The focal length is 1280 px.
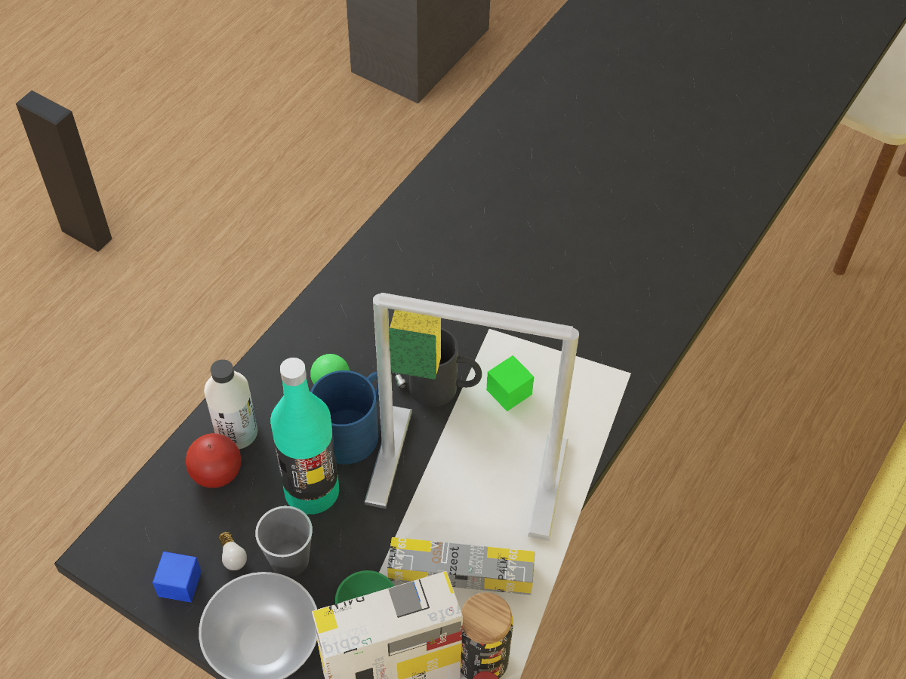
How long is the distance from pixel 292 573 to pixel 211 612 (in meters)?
0.12

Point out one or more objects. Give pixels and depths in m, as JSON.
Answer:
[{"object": "mug", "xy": [349, 407], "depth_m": 1.847}, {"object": "jar", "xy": [485, 635], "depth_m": 1.510}]

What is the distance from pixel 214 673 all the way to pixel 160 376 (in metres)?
1.27

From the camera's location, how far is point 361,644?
144.6cm

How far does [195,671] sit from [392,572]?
2.996 ft

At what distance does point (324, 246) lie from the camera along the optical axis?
3.04 m

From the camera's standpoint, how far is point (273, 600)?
166.6 centimetres

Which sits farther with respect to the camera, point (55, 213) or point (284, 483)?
point (55, 213)

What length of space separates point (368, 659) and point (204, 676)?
1049 mm

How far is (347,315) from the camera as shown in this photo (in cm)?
195.6

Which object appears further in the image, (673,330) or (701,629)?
(701,629)

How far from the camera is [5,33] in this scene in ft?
11.32

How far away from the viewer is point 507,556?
168.2 cm

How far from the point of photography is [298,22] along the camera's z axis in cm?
349.2

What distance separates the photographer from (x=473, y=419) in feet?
6.07

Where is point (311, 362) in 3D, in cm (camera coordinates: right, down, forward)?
(-21.0, 3.4, 190.5)

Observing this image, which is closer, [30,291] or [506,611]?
[506,611]

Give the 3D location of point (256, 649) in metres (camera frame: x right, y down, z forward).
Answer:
(-0.251, 0.397, 1.641)
